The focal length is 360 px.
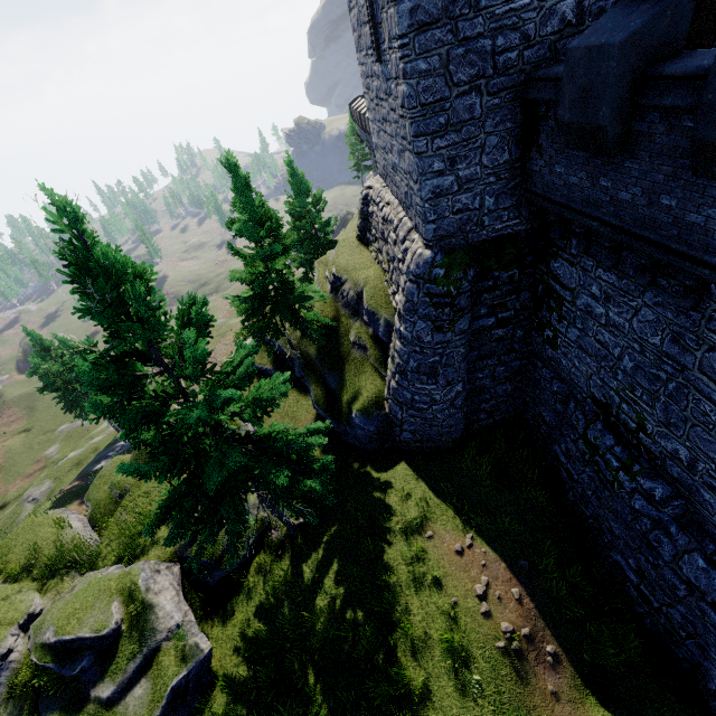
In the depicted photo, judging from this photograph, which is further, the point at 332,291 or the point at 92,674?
the point at 332,291

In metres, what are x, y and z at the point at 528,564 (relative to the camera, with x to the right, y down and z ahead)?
(5.12, 6.20, 10.75)

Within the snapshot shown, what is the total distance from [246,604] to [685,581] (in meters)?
12.8

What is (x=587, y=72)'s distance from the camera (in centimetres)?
642

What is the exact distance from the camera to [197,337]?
8.31 m

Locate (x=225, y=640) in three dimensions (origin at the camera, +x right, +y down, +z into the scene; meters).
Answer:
(-4.40, 9.38, 11.89)

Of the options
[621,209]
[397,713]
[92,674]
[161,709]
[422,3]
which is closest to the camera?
[621,209]

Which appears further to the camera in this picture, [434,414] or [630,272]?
[434,414]

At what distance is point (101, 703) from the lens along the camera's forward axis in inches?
404

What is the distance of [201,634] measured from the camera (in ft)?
37.6

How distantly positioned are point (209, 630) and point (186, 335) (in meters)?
11.2

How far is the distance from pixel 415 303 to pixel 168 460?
8.39m

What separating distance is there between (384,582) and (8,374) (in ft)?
318

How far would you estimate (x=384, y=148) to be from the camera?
48.3 ft

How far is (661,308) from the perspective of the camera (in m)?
7.67

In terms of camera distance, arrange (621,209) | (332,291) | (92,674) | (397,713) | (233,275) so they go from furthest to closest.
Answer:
1. (332,291)
2. (233,275)
3. (92,674)
4. (397,713)
5. (621,209)

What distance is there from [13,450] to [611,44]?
77.9 metres

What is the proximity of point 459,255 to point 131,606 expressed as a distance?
50.1ft

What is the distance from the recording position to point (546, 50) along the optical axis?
855cm

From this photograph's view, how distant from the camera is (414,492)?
1340 cm

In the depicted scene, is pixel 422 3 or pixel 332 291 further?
pixel 332 291

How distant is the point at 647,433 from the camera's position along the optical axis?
9.27m

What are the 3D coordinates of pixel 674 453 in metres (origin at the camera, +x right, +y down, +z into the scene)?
(7.60, 2.30, 8.61)
